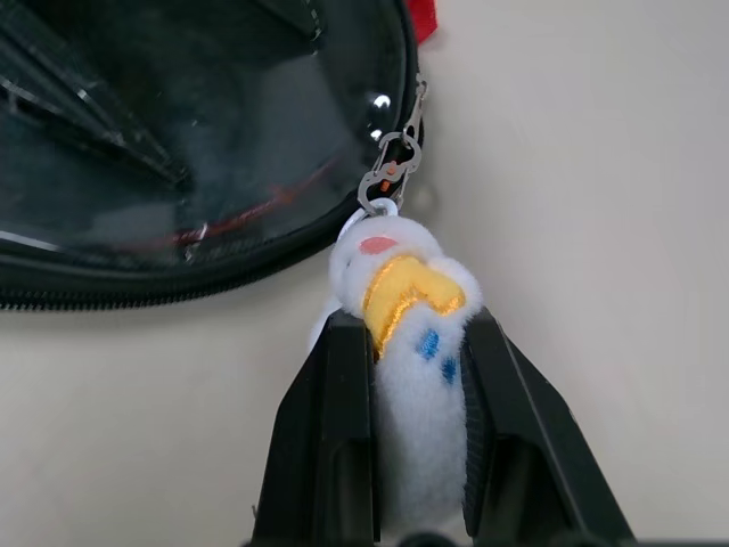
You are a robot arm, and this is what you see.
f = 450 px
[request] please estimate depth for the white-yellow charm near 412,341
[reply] around 72 millimeters
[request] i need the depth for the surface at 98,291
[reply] around 96 millimeters
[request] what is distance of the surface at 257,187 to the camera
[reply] around 110 millimeters
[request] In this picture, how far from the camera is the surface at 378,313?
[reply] around 76 millimeters
